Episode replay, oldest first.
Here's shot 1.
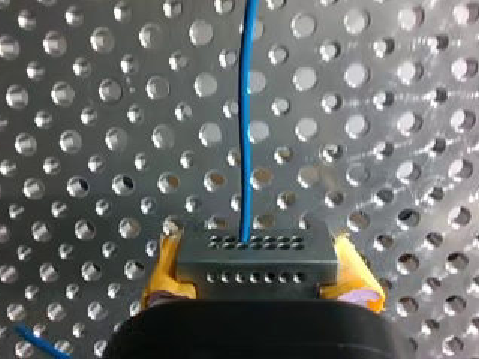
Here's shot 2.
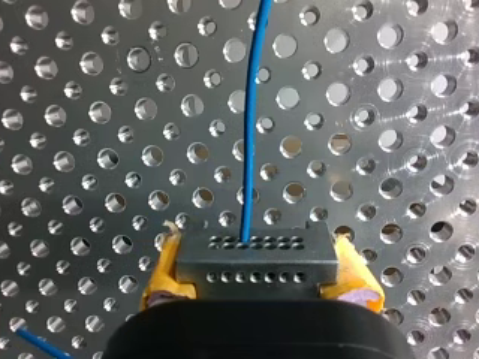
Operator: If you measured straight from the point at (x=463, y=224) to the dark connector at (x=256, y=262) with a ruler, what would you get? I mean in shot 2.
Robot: ~113 mm
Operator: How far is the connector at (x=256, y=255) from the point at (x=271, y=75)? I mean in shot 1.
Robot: ~86 mm
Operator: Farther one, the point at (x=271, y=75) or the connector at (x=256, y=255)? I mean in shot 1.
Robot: the point at (x=271, y=75)
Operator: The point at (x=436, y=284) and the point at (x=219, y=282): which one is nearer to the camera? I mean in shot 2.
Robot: the point at (x=219, y=282)
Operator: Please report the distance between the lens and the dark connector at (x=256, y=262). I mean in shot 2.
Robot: ~119 mm
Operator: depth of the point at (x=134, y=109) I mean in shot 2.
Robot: ~193 mm
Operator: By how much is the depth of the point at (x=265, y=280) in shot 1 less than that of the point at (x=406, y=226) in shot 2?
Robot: 72 mm
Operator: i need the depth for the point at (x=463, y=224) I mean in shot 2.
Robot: ~187 mm
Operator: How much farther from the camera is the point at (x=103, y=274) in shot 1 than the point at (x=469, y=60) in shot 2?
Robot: 32 mm
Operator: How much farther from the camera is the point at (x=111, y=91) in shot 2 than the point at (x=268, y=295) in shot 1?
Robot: 71 mm
